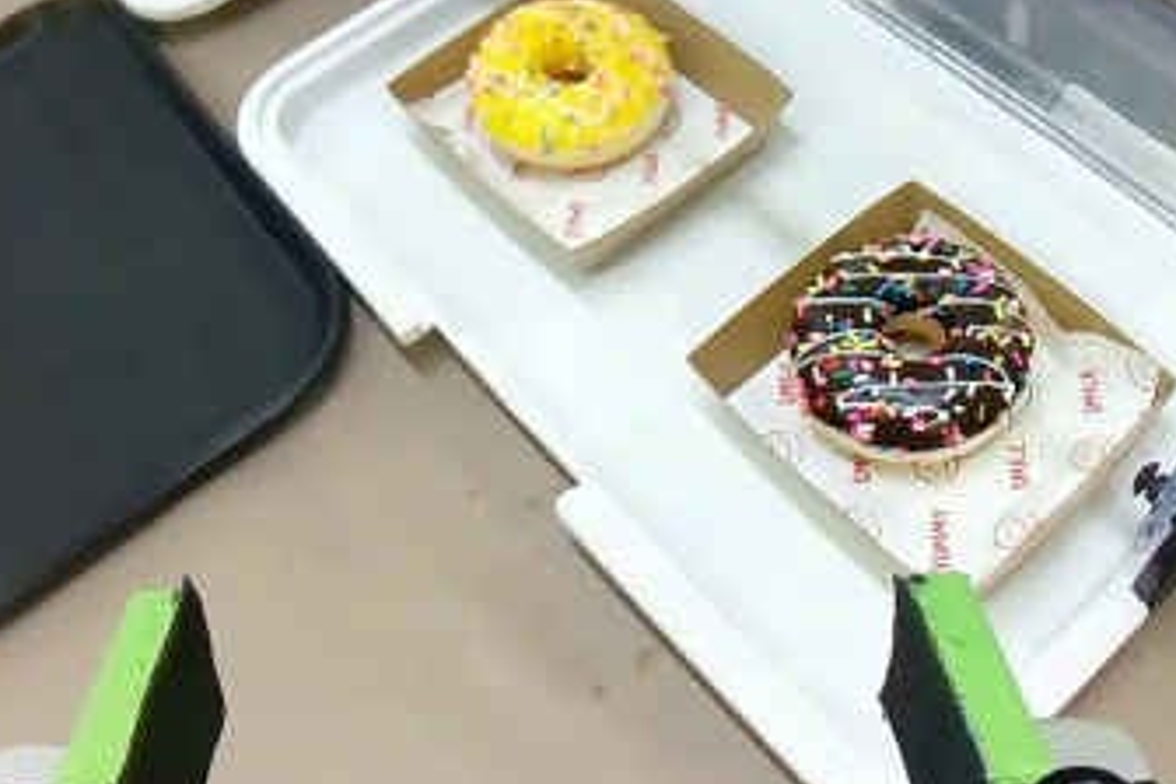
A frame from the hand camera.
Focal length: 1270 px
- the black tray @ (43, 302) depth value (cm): 56.4
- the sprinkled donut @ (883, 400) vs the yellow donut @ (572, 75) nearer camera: sprinkled donut
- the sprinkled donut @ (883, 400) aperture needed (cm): 9.1
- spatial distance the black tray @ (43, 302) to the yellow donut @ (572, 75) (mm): 277
